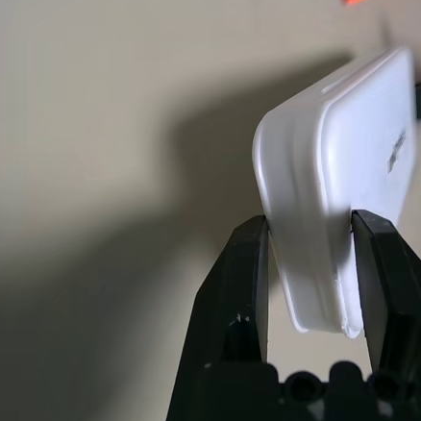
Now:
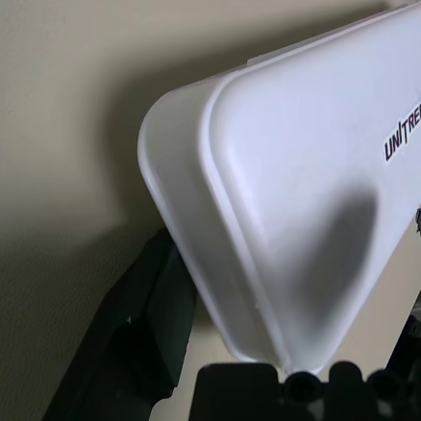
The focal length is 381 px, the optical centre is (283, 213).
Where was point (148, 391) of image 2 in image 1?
on the gripper
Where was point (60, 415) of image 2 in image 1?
on the gripper
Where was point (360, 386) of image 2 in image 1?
on the gripper
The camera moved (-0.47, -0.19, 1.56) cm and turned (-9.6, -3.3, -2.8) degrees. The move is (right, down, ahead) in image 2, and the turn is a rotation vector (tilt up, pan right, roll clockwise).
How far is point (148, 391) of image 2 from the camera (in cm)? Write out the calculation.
Match in image 1: it moves with the camera, so can't triangulate
Estimated depth ≈ 8.6 cm
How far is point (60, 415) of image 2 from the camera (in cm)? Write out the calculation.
Match in image 1: it moves with the camera, so can't triangulate
Estimated depth ≈ 6.2 cm
